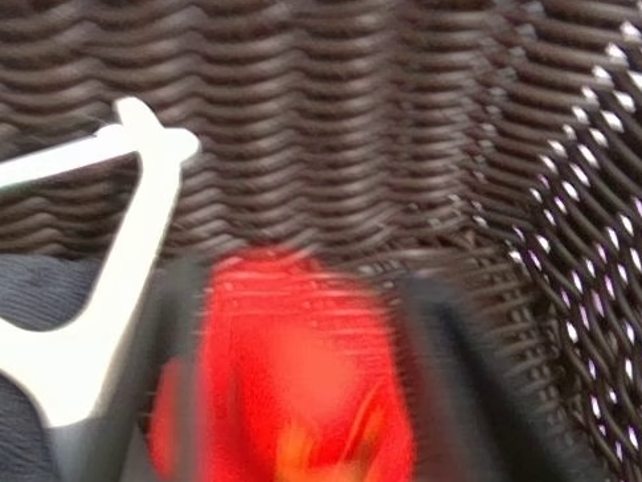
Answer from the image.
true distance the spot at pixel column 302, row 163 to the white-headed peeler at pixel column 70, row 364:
8.1 cm
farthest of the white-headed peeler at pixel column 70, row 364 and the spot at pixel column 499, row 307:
the spot at pixel column 499, row 307
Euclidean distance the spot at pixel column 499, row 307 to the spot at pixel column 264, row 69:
9.6 cm
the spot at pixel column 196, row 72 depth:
17.9 cm
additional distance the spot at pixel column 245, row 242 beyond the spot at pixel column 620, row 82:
3.5 cm
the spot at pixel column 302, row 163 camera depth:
21.0 cm
